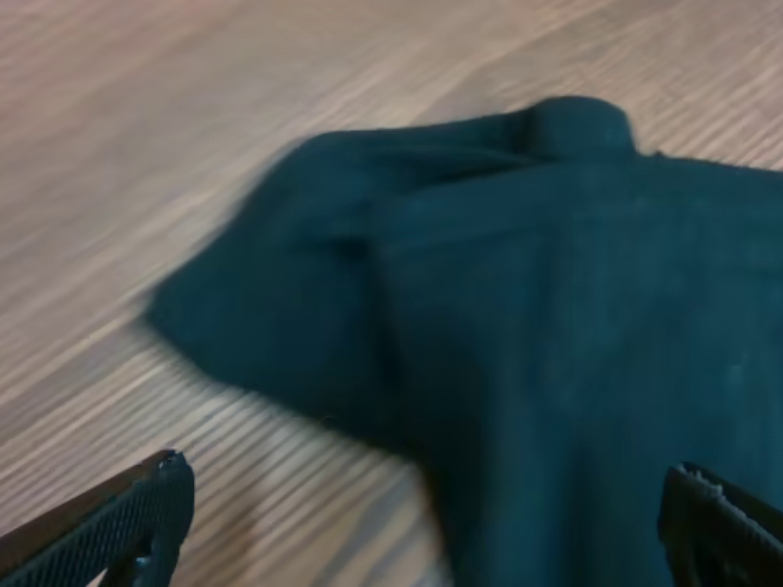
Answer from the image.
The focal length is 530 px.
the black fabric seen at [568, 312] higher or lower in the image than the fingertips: Higher
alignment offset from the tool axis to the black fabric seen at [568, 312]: Right: 3.9 centimeters; up: 0.3 centimeters
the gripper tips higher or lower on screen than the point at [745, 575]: Higher
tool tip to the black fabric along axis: 5.9 centimeters
